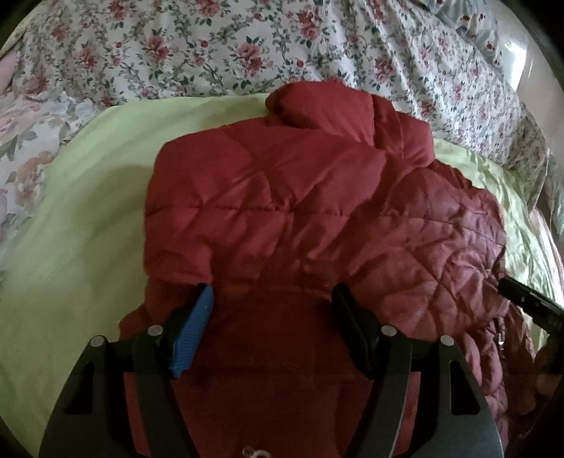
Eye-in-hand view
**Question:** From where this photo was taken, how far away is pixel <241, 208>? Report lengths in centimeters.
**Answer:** In this image, the depth of pixel <241, 208> is roughly 12.3 centimeters.

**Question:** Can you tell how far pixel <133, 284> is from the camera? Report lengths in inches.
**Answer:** Pixel <133, 284> has a depth from the camera of 6.3 inches.

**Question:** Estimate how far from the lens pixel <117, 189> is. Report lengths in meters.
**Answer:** The depth of pixel <117, 189> is 0.203 meters.

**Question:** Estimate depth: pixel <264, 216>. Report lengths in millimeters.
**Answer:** Pixel <264, 216> sits 120 millimeters from the camera.

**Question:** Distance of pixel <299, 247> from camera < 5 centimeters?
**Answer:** no

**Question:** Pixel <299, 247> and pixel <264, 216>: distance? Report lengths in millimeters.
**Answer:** Going straight from pixel <299, 247> to pixel <264, 216> covers 26 millimeters.

